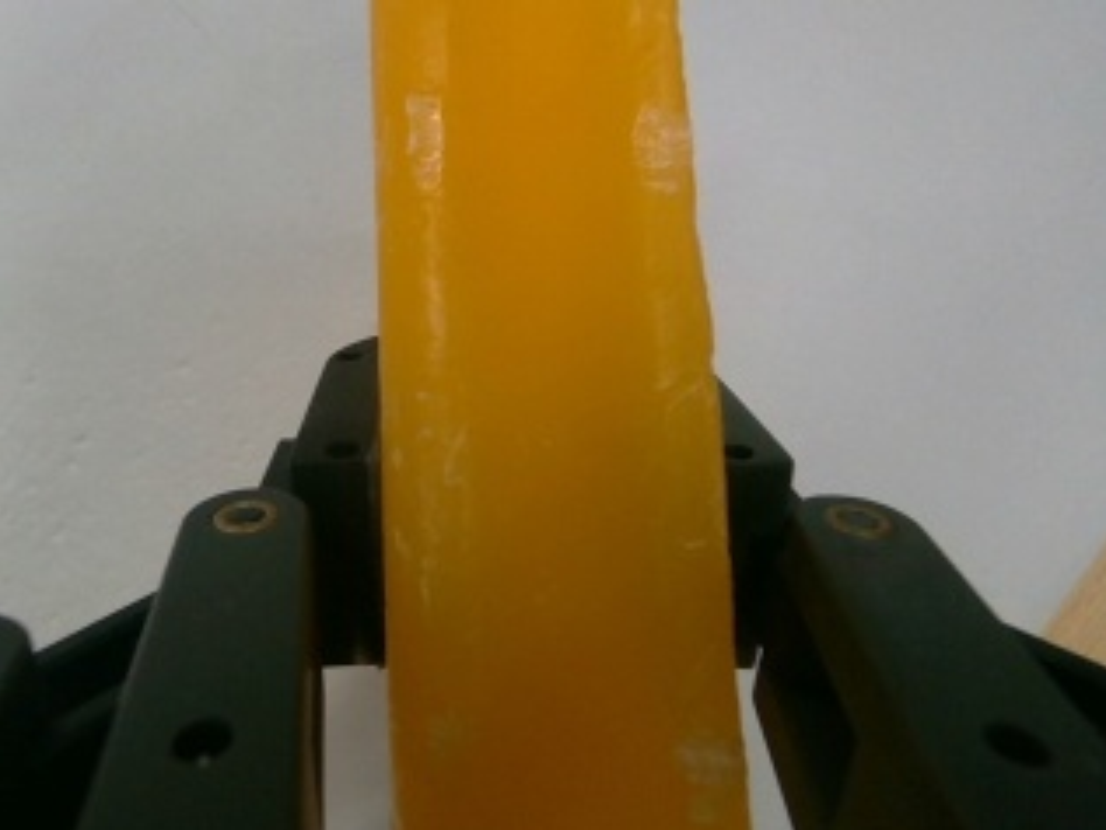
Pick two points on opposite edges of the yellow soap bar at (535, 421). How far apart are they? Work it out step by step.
Real size ≈ 3.3 cm
Edges: (383, 429), (715, 412)
Size in pixels = √((715 - 383)² + (429 - 412)²) = 332 px
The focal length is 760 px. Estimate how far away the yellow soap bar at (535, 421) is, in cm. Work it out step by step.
Depth = focal length × real size / size in pixels = 760 × 3.3 / 332 = 7.6 cm
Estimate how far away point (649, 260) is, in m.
0.076
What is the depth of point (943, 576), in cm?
6.8
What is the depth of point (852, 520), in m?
0.077
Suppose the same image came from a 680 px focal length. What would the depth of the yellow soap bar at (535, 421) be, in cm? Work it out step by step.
Depth = focal length × real size / size in pixels = 680 × 3.3 / 332 = 6.8 cm
